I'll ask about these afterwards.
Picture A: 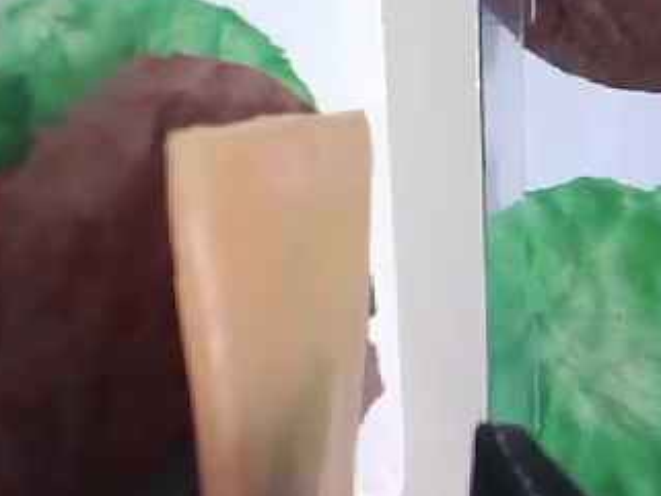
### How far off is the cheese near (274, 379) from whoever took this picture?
Depth: 5 inches.

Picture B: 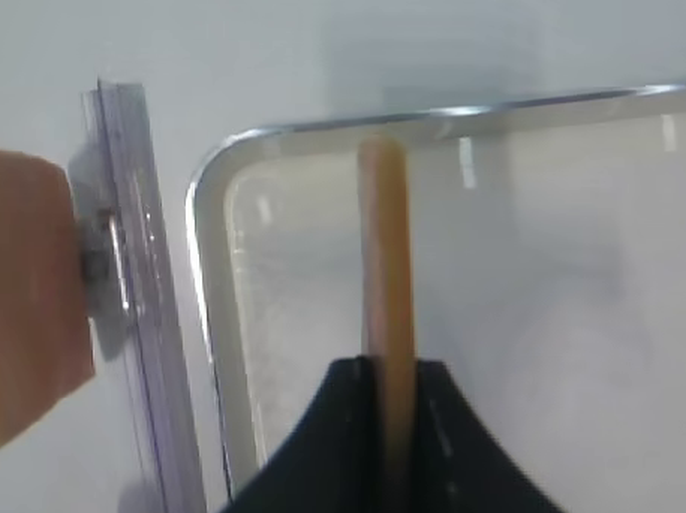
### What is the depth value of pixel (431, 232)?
Roughly 12 inches from the viewpoint.

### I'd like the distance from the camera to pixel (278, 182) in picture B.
Pixel (278, 182) in picture B sits about 12 inches away.

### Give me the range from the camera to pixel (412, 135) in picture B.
11 inches.

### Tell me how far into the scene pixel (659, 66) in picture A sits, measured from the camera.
Somewhere near 11 inches.

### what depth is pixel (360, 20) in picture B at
Looks like 11 inches.

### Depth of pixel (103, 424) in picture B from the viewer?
It's roughly 12 inches from the lens.

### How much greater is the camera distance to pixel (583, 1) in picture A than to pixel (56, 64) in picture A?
6 inches behind.

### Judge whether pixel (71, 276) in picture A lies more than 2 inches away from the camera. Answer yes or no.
yes

